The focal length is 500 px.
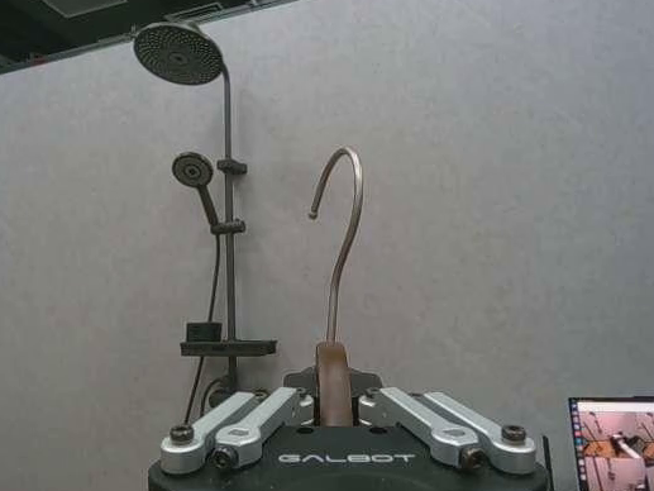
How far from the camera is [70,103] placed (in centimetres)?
182.7

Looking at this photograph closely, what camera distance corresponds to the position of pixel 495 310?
1330mm

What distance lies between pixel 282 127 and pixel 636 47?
96.5cm

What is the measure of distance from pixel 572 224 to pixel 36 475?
6.430ft

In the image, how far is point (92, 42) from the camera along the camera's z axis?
4325 millimetres

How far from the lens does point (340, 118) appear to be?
4.951ft

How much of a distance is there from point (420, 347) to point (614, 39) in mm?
939

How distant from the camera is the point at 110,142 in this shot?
1.75 meters

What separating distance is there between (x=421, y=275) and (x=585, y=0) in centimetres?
83.1

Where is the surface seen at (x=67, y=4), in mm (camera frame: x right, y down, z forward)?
(-2083, -1939, 3949)

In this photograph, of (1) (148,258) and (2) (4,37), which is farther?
(2) (4,37)

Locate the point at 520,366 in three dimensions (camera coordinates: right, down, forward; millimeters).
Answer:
(505, 317, 1299)

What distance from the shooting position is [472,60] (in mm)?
1412

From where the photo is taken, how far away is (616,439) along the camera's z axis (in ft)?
3.44

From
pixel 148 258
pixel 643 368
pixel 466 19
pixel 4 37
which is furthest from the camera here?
pixel 4 37

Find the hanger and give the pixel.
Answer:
(333, 373)

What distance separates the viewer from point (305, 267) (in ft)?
4.91

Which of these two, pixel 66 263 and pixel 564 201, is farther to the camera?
pixel 66 263
